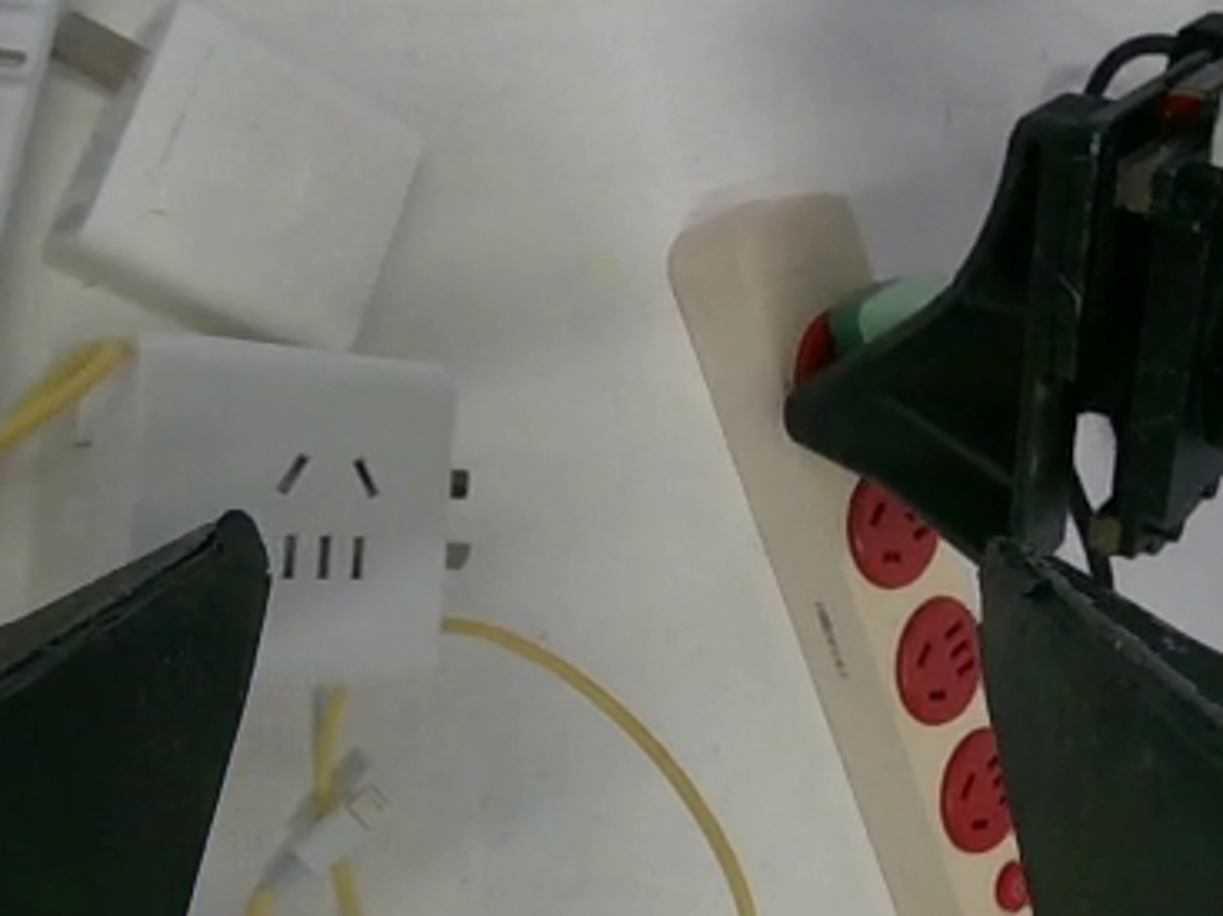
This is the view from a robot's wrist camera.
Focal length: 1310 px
> With a barrier placed midway between the white power strip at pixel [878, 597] and the white adapter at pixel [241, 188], which side of it in the image, left or right, would the arm reach to grab the white power strip?
Right.
> A vertical line sweeps across the photo from right to left. Which does it reach last, the white power strip or the white adapter?
The white adapter.
> Should the photographer's focus distance for the white adapter be set farther or nearer compared with that for the white power strip?
Nearer.
